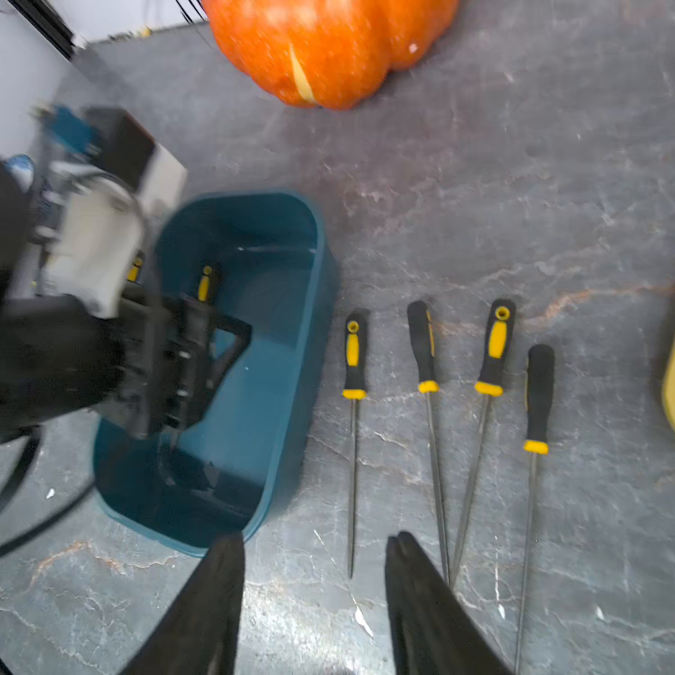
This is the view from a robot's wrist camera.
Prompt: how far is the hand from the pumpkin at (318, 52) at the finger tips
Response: 31.5 cm.

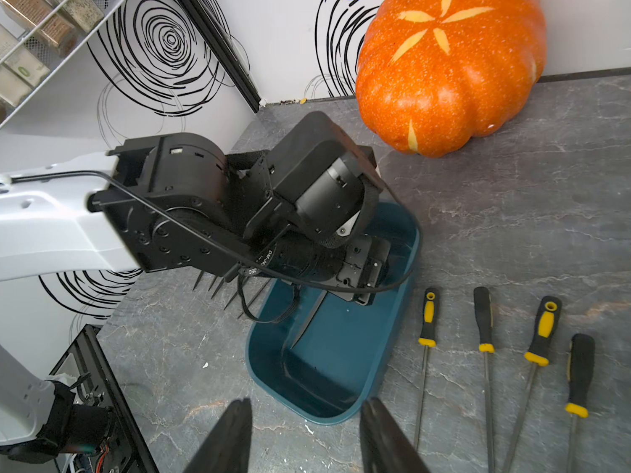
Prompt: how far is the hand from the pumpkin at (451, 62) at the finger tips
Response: 37.7 cm.

